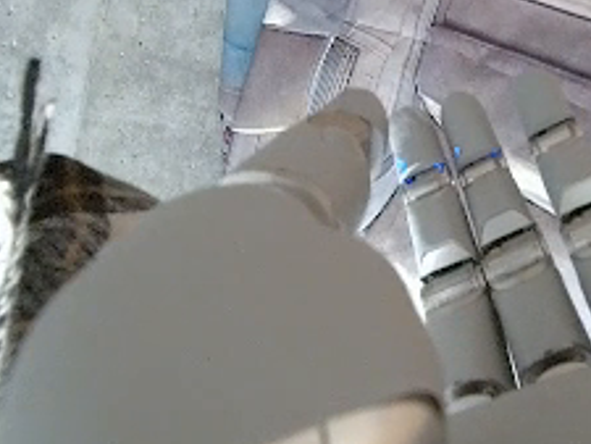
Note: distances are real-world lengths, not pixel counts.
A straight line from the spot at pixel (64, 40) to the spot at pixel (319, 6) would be 331mm long.
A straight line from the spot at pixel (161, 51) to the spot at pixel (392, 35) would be 380mm long.
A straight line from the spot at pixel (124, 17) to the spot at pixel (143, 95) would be 109mm long.
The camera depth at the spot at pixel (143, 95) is 976mm.
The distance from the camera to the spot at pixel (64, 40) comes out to 886mm.
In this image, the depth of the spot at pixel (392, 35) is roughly 727mm.
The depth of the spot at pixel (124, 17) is 910mm.
